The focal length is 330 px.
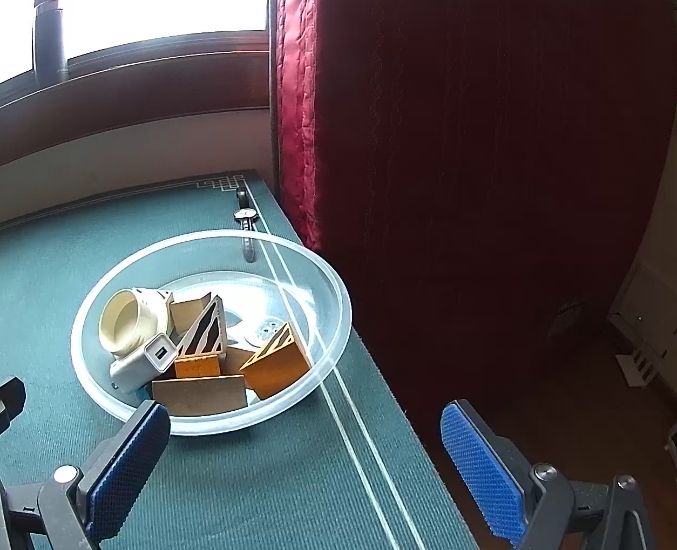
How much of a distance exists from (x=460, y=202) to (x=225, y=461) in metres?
0.421

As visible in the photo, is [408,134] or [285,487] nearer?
[285,487]

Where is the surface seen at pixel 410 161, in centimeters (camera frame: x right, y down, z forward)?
(8.9, -14.0, 38.6)

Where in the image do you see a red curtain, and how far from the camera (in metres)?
[300,87], 0.359 metres

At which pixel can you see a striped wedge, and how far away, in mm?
(205,331), 213 mm

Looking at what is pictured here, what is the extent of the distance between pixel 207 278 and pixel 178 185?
0.976ft

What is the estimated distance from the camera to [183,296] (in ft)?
0.956

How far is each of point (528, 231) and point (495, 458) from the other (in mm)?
567

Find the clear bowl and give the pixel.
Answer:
(340,299)

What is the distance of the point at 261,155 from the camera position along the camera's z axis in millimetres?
592

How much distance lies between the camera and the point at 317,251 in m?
0.426

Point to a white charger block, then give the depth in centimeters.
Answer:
(143, 360), 17.4 centimeters

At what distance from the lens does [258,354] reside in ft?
0.692

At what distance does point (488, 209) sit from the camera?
18.33 inches

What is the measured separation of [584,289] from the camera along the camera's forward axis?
797 millimetres

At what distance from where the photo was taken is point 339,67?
310 mm

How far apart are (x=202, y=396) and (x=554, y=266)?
0.744m

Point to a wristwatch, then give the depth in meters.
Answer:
[245,214], 0.429 meters

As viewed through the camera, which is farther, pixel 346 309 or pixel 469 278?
pixel 469 278

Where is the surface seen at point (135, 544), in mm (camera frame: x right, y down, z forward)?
(-112, 151, 114)

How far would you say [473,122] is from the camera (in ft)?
1.251

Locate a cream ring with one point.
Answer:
[127, 328]

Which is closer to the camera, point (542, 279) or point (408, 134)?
point (408, 134)
